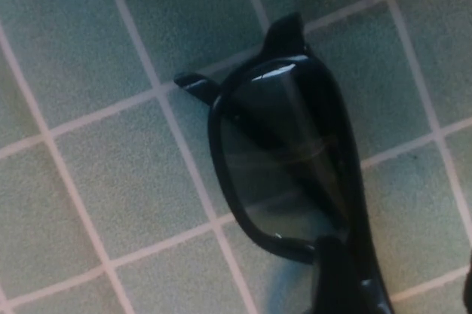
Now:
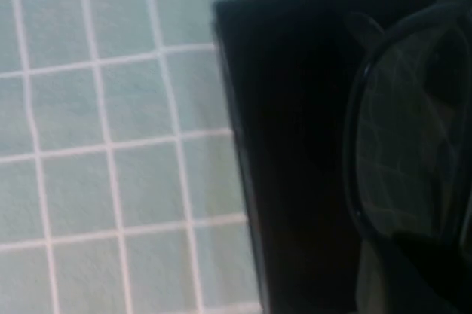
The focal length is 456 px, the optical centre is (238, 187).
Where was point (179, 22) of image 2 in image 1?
out of view
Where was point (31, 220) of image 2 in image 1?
out of view
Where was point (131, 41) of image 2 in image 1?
out of view
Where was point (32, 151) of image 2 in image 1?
out of view
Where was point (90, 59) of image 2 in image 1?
out of view
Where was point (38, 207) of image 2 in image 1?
out of view
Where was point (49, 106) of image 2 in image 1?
out of view
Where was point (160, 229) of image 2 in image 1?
out of view
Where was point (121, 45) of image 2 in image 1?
out of view
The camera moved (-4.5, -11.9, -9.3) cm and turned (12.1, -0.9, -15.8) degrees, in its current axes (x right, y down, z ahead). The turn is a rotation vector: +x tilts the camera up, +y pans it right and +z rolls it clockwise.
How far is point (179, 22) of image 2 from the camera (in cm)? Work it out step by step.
Match in image 1: out of view, so can't triangulate
Depth ~ 28.1 cm
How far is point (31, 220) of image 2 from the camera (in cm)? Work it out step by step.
Match in image 1: out of view, so can't triangulate
Depth ~ 26.6 cm
